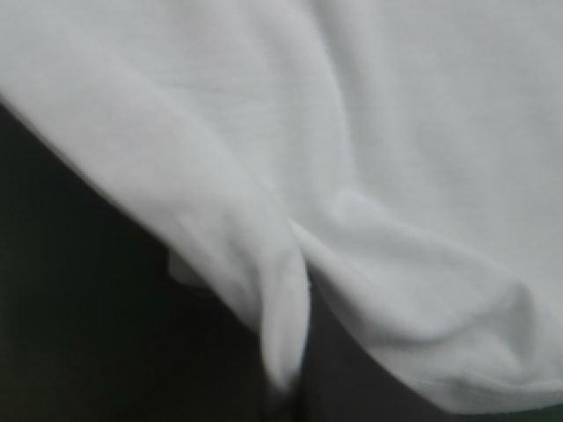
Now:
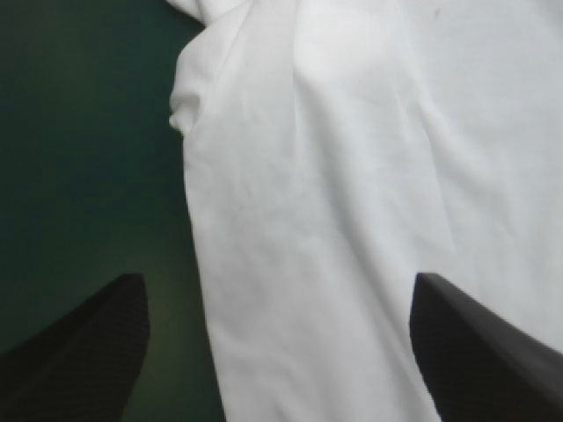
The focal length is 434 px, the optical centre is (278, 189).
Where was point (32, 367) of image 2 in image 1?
on the gripper
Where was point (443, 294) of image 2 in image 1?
on the gripper
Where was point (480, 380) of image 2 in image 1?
on the gripper
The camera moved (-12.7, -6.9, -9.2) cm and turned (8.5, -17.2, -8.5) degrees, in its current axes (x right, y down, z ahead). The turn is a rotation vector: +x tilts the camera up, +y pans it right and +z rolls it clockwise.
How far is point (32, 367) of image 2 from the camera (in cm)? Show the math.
Same point in image 1: it moves with the camera, so can't triangulate
Estimated depth ≈ 7.3 cm
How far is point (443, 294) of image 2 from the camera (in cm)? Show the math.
Same point in image 1: it moves with the camera, so can't triangulate
Estimated depth ≈ 10.2 cm
